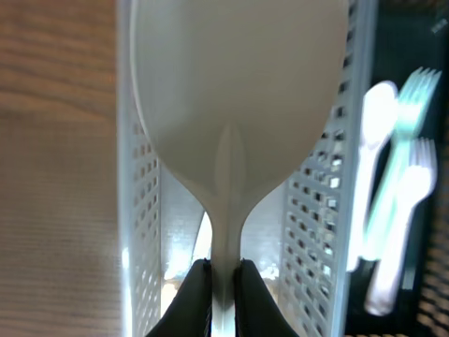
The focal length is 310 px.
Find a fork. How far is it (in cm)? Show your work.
Location: (418, 177)
Edges: (374, 313), (430, 141)
Apparent size = sqrt((430 - 374)^2 + (313 - 141)^2) = 181 px
Actual size ≈ 15.8 cm
Depth = focal length * actual size / apparent size = 310 * 15.8 / 181 = 27.1 cm
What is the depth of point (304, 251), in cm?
21.9
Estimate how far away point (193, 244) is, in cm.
25.3
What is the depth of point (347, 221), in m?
0.174
